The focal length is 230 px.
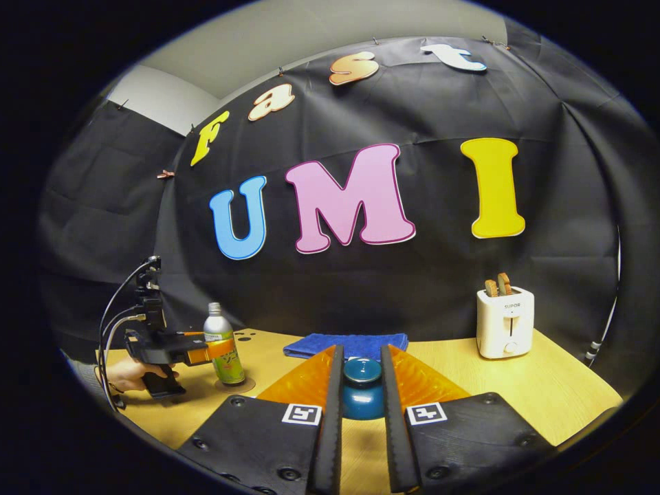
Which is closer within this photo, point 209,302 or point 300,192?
point 300,192

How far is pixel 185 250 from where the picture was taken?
3.692 ft

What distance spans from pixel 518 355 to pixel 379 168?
0.676 m

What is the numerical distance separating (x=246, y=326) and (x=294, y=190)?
73.2 centimetres

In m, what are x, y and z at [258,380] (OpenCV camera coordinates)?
(-0.199, 0.380, 0.451)

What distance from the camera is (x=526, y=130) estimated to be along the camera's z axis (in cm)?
35.7

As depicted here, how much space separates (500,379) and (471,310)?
0.954 ft

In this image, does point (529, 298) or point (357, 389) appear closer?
point (357, 389)

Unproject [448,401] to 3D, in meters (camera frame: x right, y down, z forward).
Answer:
(0.043, 0.068, 0.056)

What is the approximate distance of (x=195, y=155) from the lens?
1241 mm

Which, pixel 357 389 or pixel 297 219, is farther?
pixel 297 219

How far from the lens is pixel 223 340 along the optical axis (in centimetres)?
38.5

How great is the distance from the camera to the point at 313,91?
796 mm

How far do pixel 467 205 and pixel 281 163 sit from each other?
68.3 centimetres

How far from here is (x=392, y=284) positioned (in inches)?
24.42

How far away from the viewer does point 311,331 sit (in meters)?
0.778

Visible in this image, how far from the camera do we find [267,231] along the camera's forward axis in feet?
2.681

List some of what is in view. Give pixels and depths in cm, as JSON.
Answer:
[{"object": "dark blue teacup", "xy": [363, 407], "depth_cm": 8.5}, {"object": "white toaster", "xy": [505, 330], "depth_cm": 31.0}]
